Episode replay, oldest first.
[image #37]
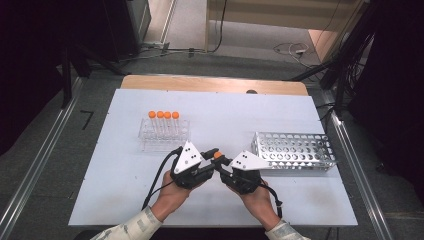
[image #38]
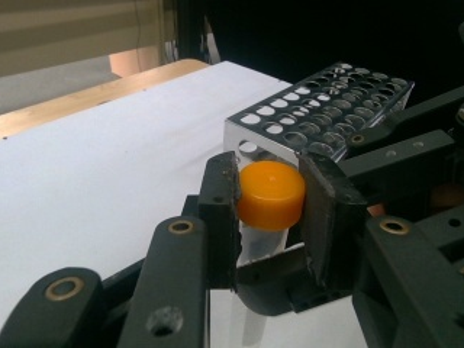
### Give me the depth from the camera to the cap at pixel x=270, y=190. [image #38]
The z-distance from the camera to the cap at pixel x=270, y=190 is 4.1in.

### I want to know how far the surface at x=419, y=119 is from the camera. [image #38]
From where the picture was taken, the surface at x=419, y=119 is about 5.1in away.

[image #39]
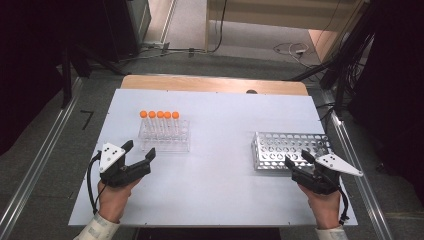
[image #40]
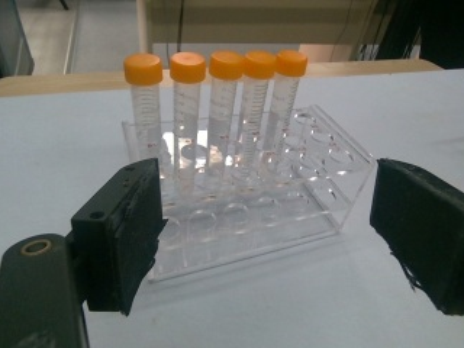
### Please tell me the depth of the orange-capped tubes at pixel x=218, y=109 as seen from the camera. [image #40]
The photo places the orange-capped tubes at pixel x=218, y=109 at a depth of 8.1in.

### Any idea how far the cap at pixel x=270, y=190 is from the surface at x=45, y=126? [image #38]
A straight line from the cap at pixel x=270, y=190 to the surface at x=45, y=126 would be 14.9in long.

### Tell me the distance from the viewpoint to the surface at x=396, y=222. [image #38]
The z-distance from the camera to the surface at x=396, y=222 is 2.8in.

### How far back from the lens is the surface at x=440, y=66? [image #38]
As far as I can tell, the surface at x=440, y=66 is 33.2in from the camera.

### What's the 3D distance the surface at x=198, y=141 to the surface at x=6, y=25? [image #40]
Between the surface at x=198, y=141 and the surface at x=6, y=25, the distance is 64.0in.

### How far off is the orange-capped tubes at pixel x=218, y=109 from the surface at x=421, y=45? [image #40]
Measured in 3D, the distance from the surface at x=421, y=45 to the orange-capped tubes at pixel x=218, y=109 is 62.1in.

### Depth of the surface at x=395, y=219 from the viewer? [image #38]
Along the camera's viewing axis, the surface at x=395, y=219 is 2.9in out.

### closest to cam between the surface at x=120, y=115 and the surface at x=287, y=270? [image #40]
Between the surface at x=120, y=115 and the surface at x=287, y=270, the one closer to the camera is the surface at x=287, y=270.

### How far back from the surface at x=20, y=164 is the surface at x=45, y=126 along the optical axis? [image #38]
The depth offset of the surface at x=45, y=126 relative to the surface at x=20, y=164 is 2.3in.

